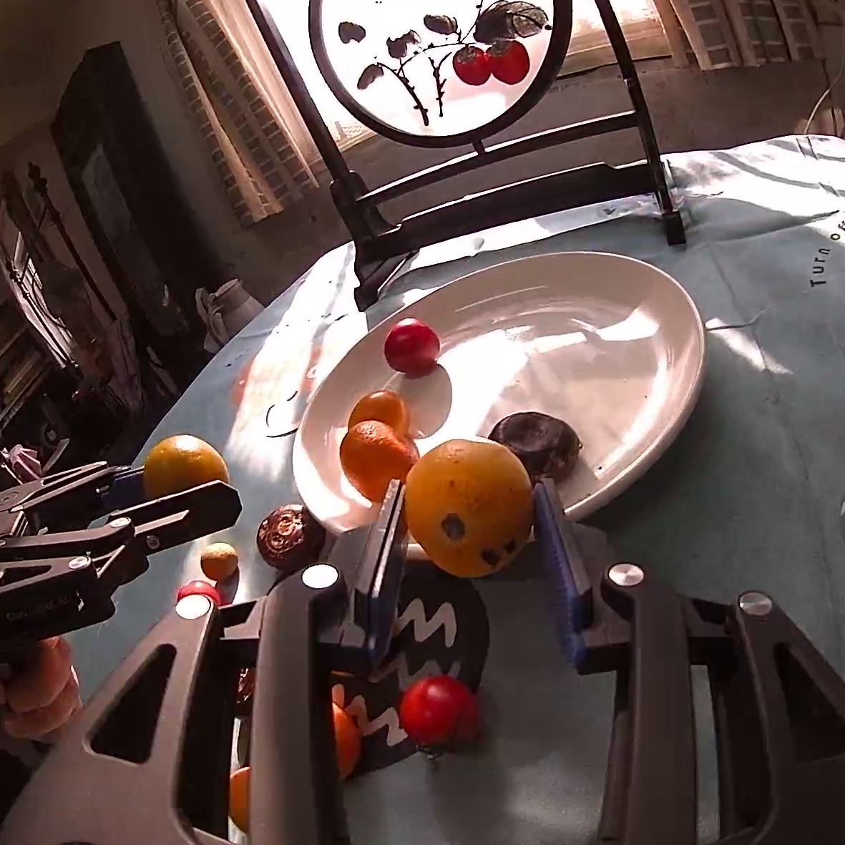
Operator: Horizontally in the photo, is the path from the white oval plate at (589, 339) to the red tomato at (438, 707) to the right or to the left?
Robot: left
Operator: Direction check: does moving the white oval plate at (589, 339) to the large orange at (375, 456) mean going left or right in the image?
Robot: left
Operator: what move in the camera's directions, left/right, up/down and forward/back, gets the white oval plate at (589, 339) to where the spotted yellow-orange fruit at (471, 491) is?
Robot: left: 8 cm, then down: 5 cm, then back: 17 cm
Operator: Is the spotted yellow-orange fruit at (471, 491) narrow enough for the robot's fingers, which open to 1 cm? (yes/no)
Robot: no
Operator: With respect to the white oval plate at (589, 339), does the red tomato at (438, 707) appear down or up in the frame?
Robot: down
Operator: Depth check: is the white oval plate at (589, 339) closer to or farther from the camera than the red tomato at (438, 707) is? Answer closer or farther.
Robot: farther
